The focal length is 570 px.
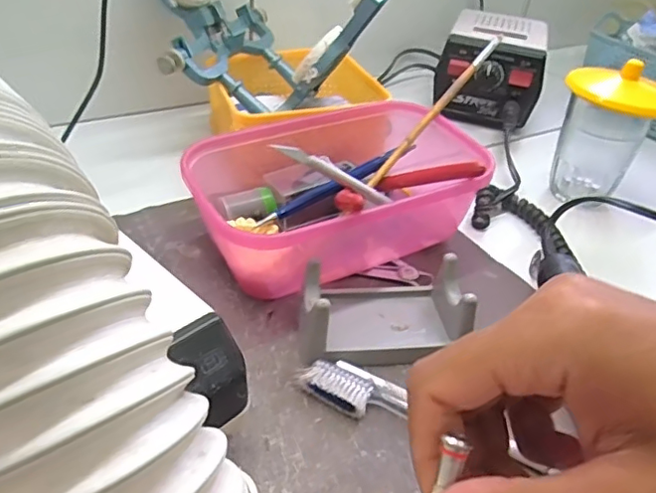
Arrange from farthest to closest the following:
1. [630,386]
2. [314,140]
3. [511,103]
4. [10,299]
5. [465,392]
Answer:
[511,103] > [314,140] > [465,392] > [630,386] > [10,299]

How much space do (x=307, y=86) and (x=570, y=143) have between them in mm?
220

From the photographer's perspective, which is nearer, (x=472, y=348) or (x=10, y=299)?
(x=10, y=299)

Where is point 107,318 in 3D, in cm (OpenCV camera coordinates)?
(-5.2, 1.7, 13.4)

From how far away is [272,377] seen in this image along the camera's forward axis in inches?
11.98

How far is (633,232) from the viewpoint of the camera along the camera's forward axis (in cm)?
43.1

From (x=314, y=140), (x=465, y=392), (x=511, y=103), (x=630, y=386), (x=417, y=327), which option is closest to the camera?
(x=630, y=386)

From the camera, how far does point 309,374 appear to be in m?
0.30

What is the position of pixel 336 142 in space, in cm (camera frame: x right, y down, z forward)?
(0.7, -8.2, 45.1)

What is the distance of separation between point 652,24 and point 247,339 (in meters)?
0.57

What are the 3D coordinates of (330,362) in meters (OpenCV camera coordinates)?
(0.001, 0.063, 0.310)

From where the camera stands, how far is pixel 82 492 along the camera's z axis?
113 millimetres

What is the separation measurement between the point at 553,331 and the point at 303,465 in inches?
6.34

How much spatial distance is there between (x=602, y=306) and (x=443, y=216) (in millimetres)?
263

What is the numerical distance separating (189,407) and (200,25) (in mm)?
401

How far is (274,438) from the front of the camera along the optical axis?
0.28 m

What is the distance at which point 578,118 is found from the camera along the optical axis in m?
0.46

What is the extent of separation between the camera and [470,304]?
312 mm

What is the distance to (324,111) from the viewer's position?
1.409 ft

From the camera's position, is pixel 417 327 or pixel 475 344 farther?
pixel 417 327

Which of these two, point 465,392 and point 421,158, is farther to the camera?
point 421,158

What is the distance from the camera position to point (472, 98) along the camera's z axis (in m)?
0.57
